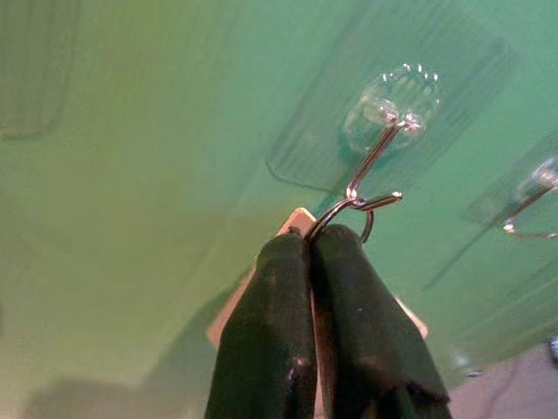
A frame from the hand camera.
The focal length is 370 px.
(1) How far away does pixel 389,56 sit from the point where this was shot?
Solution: I'd say 0.089 meters.
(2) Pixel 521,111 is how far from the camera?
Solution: Maybe 0.113 meters.
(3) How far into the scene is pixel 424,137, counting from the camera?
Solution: Close to 0.110 meters.
